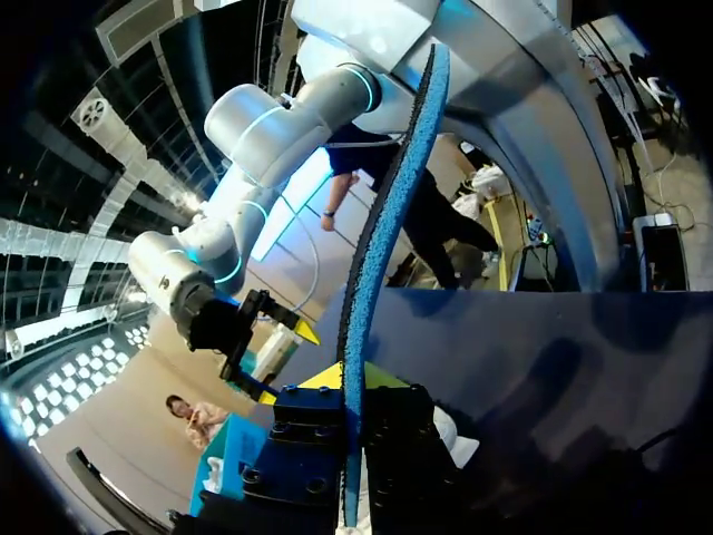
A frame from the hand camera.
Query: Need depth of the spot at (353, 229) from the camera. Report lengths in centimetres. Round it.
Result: 227 cm
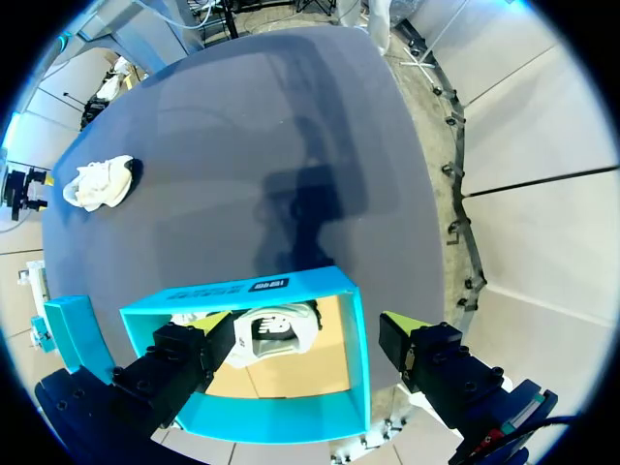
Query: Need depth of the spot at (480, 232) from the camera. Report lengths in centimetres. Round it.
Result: 99 cm
